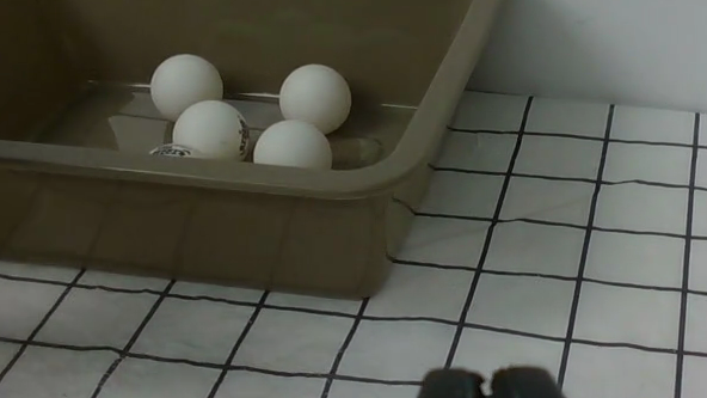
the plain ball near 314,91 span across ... 3.9 cm
